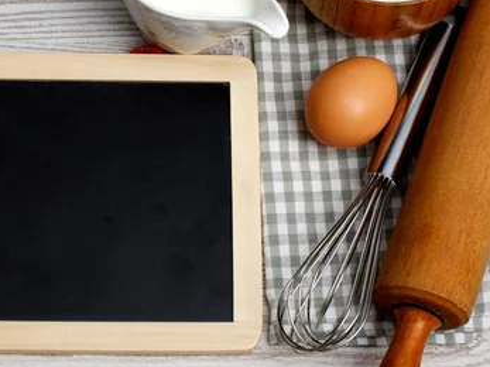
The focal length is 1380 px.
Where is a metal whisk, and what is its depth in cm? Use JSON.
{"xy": [360, 227], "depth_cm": 76.7}
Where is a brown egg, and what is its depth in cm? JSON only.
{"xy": [350, 102], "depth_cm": 74.7}
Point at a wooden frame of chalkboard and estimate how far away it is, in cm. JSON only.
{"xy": [54, 329], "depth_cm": 75.3}
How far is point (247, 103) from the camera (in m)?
0.78
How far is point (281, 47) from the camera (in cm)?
80.5
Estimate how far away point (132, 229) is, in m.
0.77
